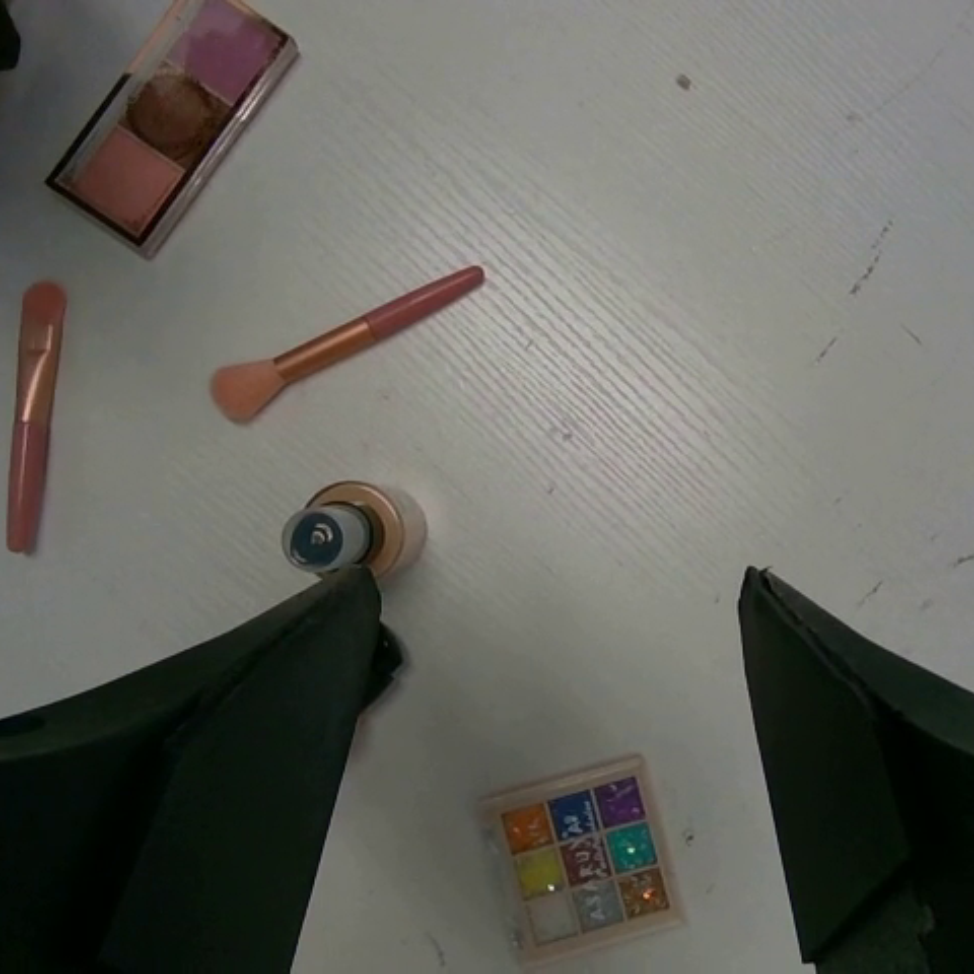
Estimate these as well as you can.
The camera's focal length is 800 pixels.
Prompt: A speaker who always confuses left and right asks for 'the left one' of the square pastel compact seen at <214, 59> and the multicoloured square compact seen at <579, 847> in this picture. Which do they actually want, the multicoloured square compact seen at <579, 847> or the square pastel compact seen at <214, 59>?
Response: The multicoloured square compact

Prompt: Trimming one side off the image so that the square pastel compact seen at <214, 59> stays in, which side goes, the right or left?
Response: Right

